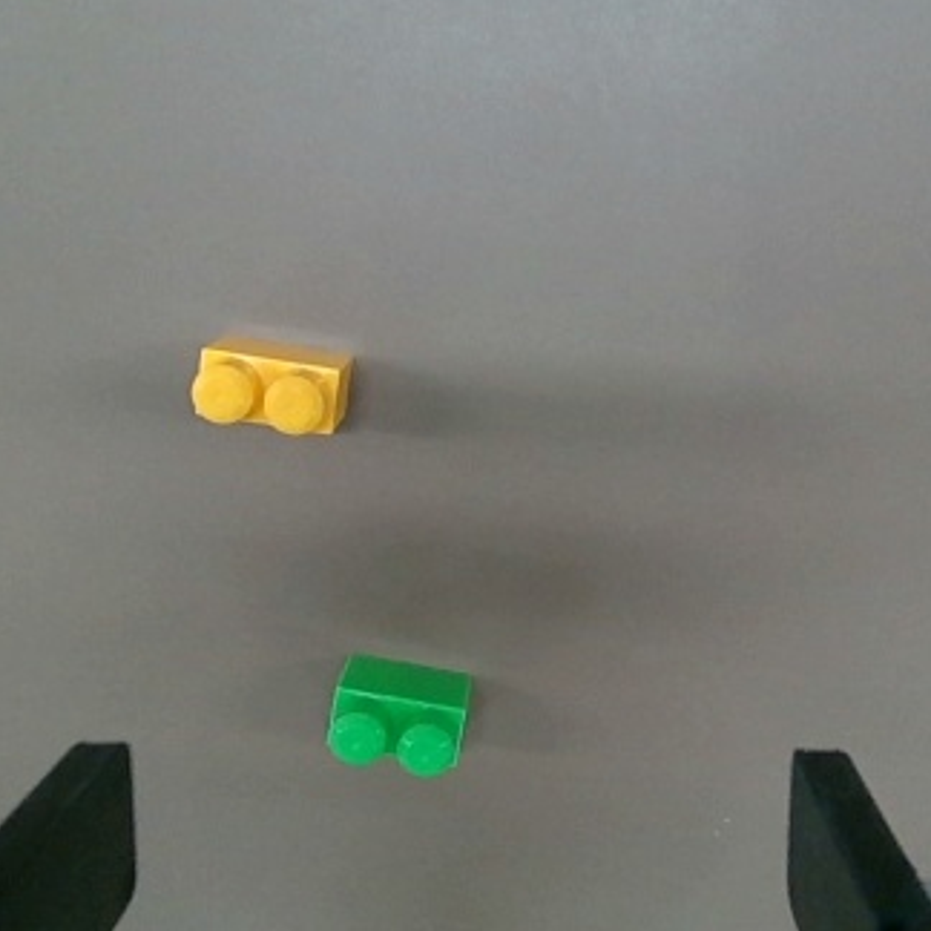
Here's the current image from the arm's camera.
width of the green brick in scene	0.065 m
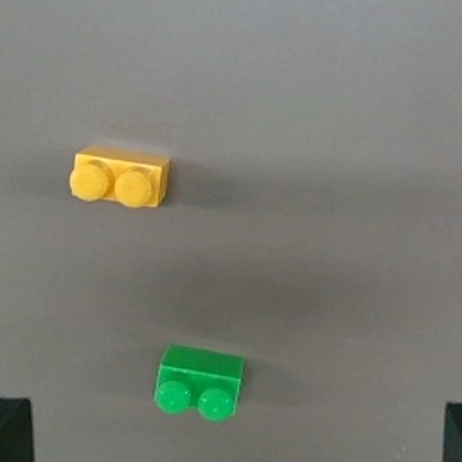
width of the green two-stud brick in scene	0.064 m
